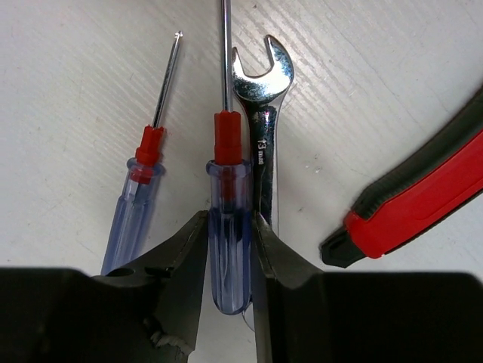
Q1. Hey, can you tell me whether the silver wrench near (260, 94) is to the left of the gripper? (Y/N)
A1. N

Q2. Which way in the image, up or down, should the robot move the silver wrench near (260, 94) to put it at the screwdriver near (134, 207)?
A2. down

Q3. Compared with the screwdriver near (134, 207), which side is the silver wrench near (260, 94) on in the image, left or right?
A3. right

